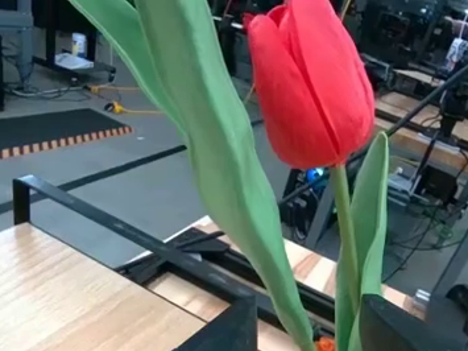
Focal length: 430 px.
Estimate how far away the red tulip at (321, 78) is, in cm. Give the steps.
Physical span ≈ 2.8 cm
Edges: (258, 95), (363, 68)
Span in pixels = √((363 - 258)² + (95 - 68)²) = 108 px
Distance = focal length × physical span / span in pixels = 430 × 2.8 / 108 = 11.1 cm
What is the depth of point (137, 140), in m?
2.948
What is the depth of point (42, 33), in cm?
345.6
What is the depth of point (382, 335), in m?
0.089
